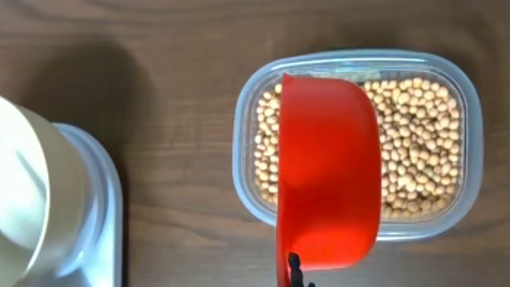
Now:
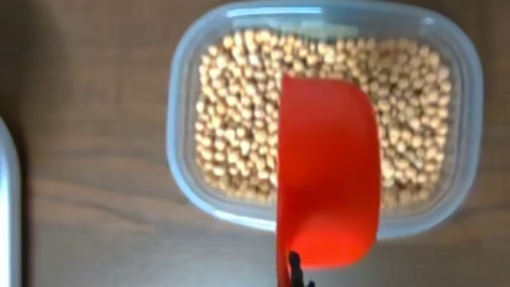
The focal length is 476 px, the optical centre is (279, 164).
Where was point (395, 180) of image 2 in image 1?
[417, 193]
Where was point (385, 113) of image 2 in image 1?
[405, 138]
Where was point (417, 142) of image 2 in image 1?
[434, 161]
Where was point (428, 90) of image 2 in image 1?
[441, 117]
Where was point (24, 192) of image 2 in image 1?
[125, 216]
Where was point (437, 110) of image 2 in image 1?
[449, 134]
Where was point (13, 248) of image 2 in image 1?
[117, 259]
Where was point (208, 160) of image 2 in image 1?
[264, 180]
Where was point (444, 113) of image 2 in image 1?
[455, 136]
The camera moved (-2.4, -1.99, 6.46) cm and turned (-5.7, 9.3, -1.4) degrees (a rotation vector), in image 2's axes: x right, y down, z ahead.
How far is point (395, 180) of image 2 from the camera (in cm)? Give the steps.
Match in image 1: (417, 193)
Lens distortion: small
With the camera's turn undone = (417, 193) rotated by (5.7, -9.3, 1.4) degrees = (336, 148)
Shift in x = 336 - 395 = -59 px
Pixels from centre = 336 - 279 = 57 px
Depth = (focal length * move right - pixels from centre * move ahead) / shift = (476 * (-2.4) - 57 * 6.46) / (-59) = (-1142.4 - 368.22) / (-59) = -1510.62 / (-59) = 25.6 cm
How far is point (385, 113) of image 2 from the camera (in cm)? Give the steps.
Match in image 1: (405, 138)
Lens distortion: small
With the camera's turn undone = (405, 138) rotated by (5.7, -9.3, 1.4) degrees = (327, 94)
Shift in x = 327 - 385 = -58 px
Pixels from centre = 327 - 279 = 48 px
Depth = (focal length * move right - pixels from centre * move ahead) / shift = (476 * (-2.4) - 48 * 6.46) / (-58) = (-1142.4 - 310.08) / (-58) = -1452.48 / (-58) = 25.0 cm
